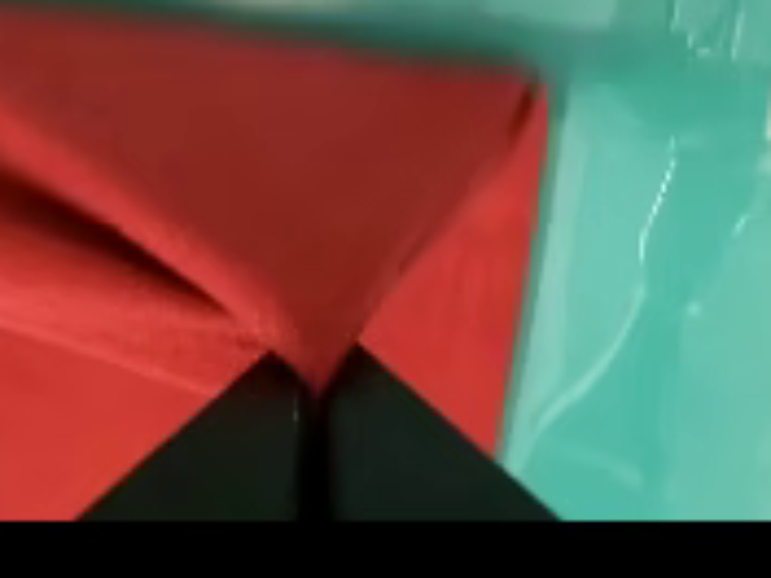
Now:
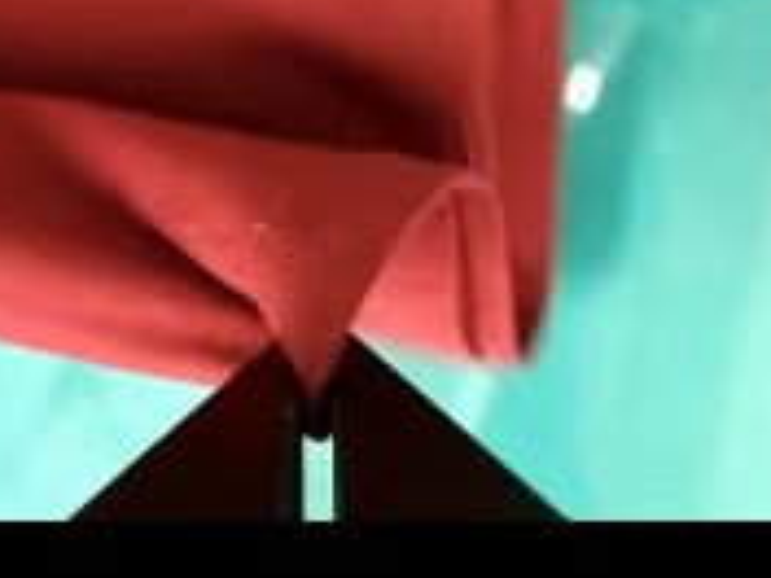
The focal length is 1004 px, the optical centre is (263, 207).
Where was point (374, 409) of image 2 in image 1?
on the gripper
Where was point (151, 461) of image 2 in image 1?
on the gripper
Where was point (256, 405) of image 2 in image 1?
on the gripper
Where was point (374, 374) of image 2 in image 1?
on the gripper
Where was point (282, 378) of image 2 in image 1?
on the gripper
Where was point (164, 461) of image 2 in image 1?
on the gripper
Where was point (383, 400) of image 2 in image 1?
on the gripper
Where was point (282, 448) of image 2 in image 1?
on the gripper
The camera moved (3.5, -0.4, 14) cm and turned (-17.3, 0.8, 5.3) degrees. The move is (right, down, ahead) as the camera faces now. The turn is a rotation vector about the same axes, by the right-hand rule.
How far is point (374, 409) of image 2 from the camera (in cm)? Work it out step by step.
Match in image 1: it moves with the camera, so can't triangulate
Depth by eye ≈ 13.3 cm
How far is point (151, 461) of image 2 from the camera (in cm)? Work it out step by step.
Match in image 1: it moves with the camera, so can't triangulate
Depth by eye ≈ 11.5 cm
